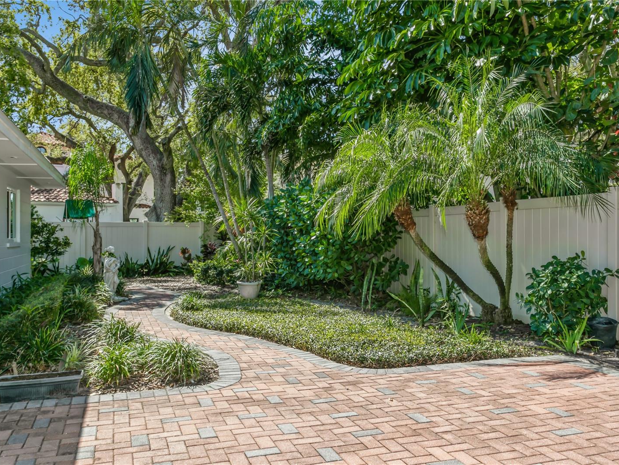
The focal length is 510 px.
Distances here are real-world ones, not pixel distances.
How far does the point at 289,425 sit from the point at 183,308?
19.1 ft

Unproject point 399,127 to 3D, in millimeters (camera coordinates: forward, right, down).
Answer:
(6871, 1216, -1424)

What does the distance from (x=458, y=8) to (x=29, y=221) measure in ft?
36.7

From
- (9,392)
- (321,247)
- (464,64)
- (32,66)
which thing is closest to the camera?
(9,392)

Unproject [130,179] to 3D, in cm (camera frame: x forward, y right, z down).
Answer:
(2868, -995, -298)

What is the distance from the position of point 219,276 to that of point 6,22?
10.2 metres

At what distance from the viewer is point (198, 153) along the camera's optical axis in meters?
13.0

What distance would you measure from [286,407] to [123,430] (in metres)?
1.29

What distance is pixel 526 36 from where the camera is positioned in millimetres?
7196

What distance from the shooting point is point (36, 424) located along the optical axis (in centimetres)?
396

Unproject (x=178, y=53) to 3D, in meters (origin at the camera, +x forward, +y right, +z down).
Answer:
(12.68, -3.24, -4.42)

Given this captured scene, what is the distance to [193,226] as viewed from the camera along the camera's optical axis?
61.8 feet

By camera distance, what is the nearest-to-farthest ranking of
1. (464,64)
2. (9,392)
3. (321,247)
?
(9,392)
(464,64)
(321,247)

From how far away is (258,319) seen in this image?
8.00m

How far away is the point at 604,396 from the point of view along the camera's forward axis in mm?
4441

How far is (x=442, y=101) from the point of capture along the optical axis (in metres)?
7.39

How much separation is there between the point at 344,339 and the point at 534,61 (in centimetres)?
481

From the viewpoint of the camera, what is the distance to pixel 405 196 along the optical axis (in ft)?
25.7

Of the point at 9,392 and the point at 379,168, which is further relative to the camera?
the point at 379,168

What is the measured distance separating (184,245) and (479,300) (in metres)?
13.2

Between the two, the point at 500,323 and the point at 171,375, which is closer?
the point at 171,375

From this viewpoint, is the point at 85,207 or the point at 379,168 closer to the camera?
the point at 379,168

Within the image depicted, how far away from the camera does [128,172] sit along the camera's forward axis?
28268 mm
